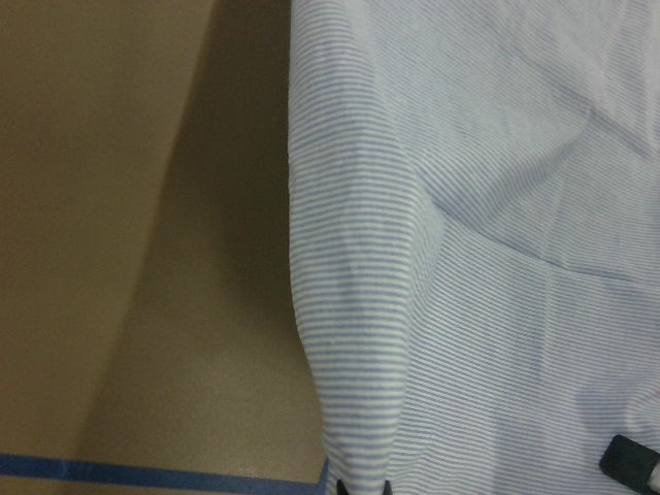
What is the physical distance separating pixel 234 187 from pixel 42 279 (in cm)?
9.2

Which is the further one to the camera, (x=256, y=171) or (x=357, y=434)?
(x=256, y=171)

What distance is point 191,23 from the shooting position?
21.6 cm

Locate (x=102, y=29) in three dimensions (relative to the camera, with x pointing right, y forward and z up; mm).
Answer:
(-97, 202, 94)

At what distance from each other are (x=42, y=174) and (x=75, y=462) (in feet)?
0.43

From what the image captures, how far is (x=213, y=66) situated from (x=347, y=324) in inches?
5.55

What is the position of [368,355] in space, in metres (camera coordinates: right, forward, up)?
(0.012, 0.151, -0.033)

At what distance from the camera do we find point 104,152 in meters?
0.21

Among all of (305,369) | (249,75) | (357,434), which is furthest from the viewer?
(305,369)

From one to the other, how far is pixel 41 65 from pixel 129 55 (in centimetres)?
3.5

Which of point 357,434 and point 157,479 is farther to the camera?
point 157,479

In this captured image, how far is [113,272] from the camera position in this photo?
0.22 m

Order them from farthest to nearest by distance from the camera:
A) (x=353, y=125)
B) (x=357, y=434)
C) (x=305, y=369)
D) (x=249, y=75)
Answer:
(x=305, y=369), (x=249, y=75), (x=353, y=125), (x=357, y=434)

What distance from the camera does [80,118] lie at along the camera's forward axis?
0.668 feet

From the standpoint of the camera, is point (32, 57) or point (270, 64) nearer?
point (32, 57)

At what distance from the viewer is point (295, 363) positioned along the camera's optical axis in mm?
256

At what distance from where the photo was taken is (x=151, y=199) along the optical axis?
21.8cm

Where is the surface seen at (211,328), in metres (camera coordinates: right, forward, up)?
(-0.058, 0.236, -0.038)

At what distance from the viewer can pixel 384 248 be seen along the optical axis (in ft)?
0.55

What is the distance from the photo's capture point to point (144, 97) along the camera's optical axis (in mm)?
212

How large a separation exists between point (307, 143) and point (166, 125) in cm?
7.9

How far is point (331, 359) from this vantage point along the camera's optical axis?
154mm

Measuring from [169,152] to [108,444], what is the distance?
0.14m
